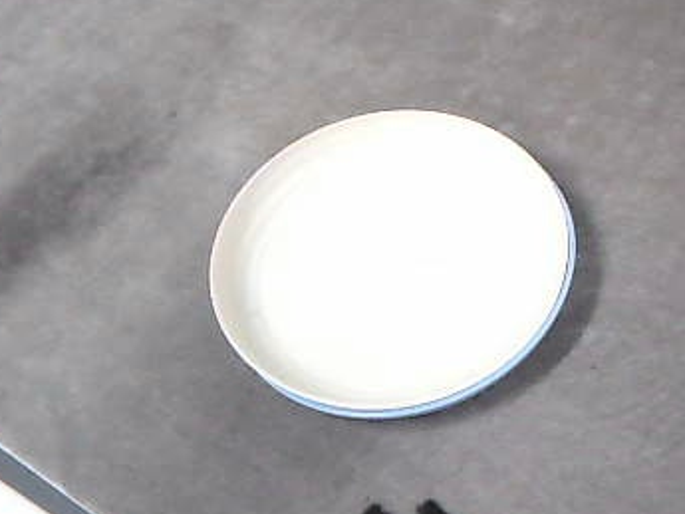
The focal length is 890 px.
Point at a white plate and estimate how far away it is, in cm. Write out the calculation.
Pixel: (394, 257)
Edge pixels: (271, 383), (512, 142)
Span in the image = √((512 − 271)² + (383 − 142)²) = 341 px
True span ≈ 19.6 cm
Distance from the camera = focal length × true span / span in the image = 890 × 19.6 / 341 = 51.2 cm
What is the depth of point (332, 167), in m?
0.568
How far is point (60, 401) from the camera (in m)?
0.532
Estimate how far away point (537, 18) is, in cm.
61.3
